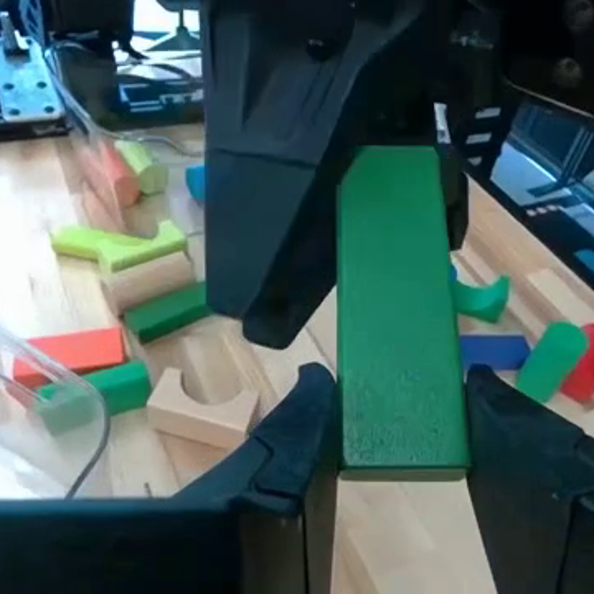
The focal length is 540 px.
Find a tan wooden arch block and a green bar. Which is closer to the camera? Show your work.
Tan wooden arch block: at (212, 423), depth ≈ 31.0 cm
Green bar: at (405, 444), depth ≈ 9.3 cm
Compare the depths: 9.3 < 31.0
Closer to the camera: green bar
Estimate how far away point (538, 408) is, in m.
0.083
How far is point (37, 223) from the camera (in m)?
0.441
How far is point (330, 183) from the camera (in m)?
0.117
